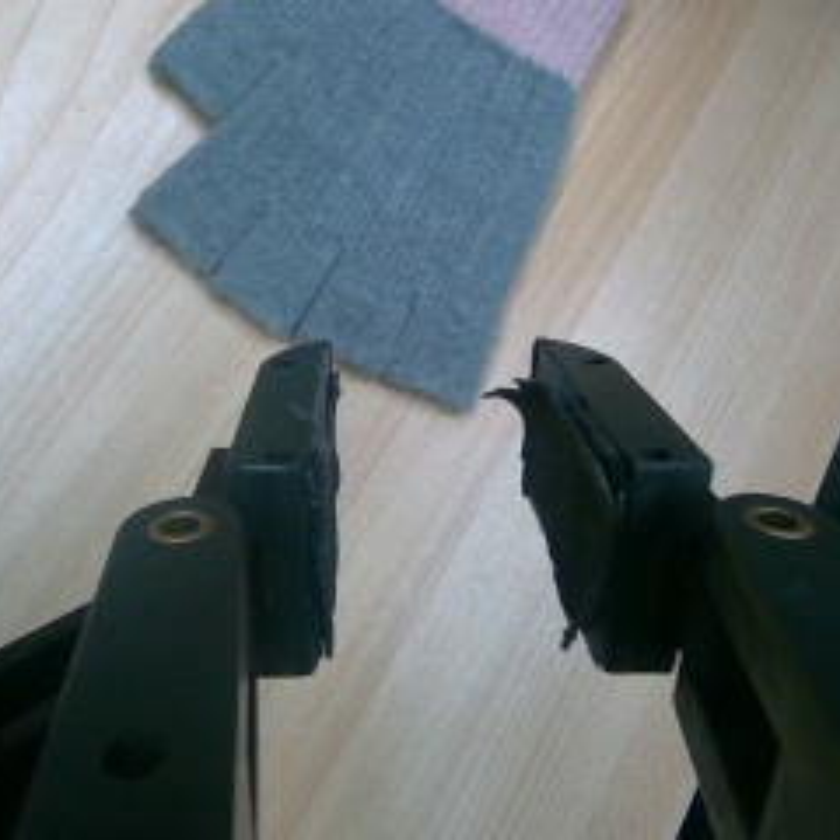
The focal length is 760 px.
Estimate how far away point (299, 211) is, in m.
0.19
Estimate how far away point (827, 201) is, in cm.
23.5
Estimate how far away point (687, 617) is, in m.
0.08
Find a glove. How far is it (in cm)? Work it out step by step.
Pixel: (376, 173)
Edges: (153, 64), (543, 209)
Span in the image = √((543 - 153)² + (209 - 64)²) = 416 px
Actual span ≈ 11.1 cm
Depth = focal length · actual span / span in the image = 760 · 11.1 / 416 = 20.3 cm
